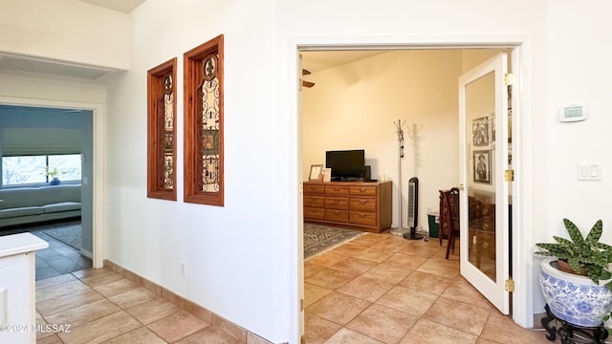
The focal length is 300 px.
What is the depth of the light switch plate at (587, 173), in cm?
207.0
